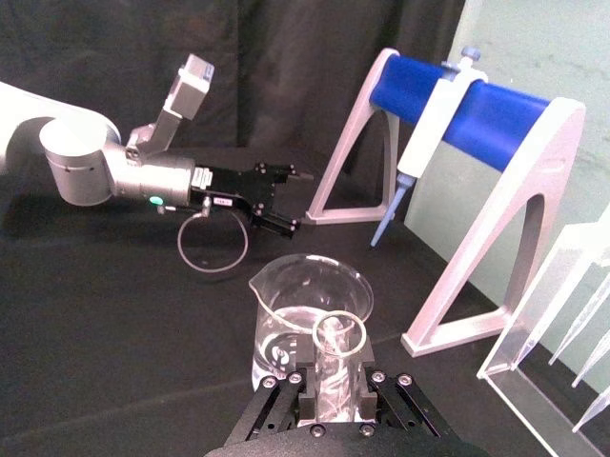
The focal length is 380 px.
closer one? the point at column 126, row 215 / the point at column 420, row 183 The point at column 126, row 215
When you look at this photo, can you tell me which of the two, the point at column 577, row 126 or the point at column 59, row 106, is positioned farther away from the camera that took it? The point at column 59, row 106
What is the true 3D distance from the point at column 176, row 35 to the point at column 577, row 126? Approx. 68.0 centimeters
